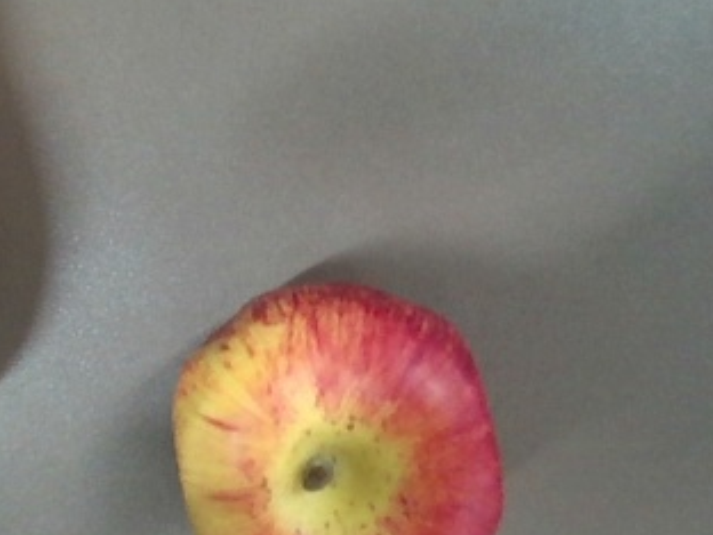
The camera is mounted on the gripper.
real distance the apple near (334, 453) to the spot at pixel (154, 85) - 0.107 meters
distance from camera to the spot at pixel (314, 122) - 0.223 meters
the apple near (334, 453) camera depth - 0.166 meters
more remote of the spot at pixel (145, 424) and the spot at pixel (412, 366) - the spot at pixel (145, 424)
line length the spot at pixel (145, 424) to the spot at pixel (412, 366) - 0.090 meters
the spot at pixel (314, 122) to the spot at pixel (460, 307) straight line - 0.059 meters
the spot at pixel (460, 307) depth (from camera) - 0.227 meters
